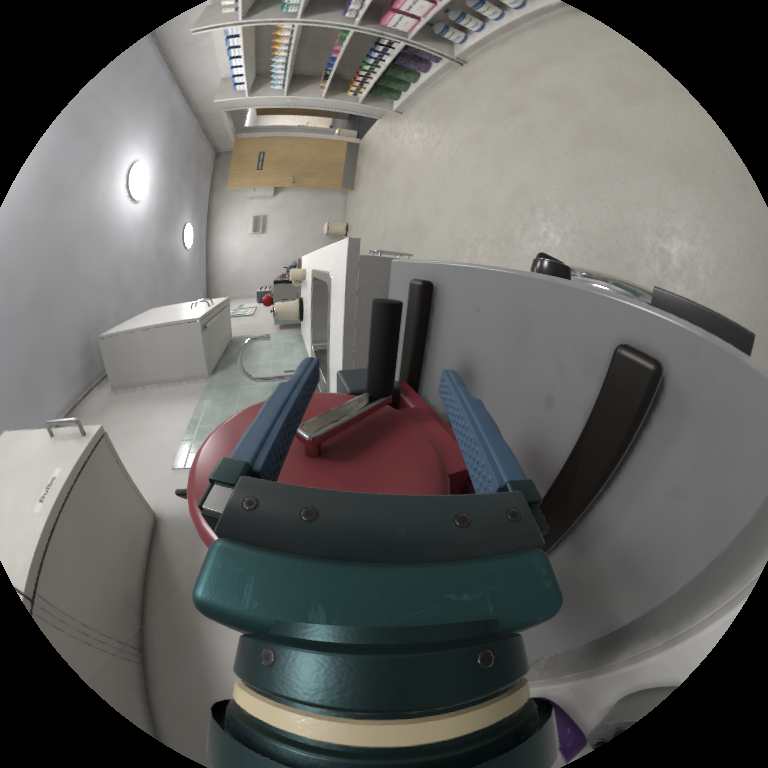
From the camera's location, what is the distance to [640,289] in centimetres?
20.6

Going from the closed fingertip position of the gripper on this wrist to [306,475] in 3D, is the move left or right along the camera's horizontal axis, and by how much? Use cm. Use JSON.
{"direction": "left", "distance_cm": 6.3}

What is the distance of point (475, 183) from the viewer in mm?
1148

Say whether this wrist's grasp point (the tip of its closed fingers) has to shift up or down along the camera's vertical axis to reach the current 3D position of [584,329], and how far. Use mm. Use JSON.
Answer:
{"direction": "up", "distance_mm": 37}

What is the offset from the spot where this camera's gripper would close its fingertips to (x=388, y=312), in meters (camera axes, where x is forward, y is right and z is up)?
(0.060, 0.007, 0.060)

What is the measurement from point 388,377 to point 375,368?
0.017 metres

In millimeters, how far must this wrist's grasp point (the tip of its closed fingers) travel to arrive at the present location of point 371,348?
88

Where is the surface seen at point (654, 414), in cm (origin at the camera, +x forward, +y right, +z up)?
(10.2, 18.5, -2.1)

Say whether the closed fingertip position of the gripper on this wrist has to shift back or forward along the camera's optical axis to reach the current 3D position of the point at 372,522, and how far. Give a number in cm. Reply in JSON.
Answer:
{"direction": "back", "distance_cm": 11.5}

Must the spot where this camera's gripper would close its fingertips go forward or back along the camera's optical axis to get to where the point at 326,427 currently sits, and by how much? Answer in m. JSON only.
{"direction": "forward", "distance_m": 0.047}

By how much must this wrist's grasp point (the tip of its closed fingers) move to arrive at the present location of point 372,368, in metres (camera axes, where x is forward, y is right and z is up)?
(0.089, -0.009, 0.009)

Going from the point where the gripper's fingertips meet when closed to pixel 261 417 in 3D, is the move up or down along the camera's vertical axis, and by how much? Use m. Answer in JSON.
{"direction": "down", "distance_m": 0.020}

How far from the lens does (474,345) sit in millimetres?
283

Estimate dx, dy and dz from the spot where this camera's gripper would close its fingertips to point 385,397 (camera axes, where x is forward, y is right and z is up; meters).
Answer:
(0.101, 0.004, -0.021)

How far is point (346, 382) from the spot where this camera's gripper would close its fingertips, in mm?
190

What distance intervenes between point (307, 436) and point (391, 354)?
112mm

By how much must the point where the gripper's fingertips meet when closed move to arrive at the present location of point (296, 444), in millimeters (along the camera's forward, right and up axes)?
(65, -83, -65)

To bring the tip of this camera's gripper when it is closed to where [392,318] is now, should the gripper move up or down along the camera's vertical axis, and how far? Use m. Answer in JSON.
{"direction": "up", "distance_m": 0.055}

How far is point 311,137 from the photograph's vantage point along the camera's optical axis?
252.5 cm

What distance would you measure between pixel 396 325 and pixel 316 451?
13.8 cm
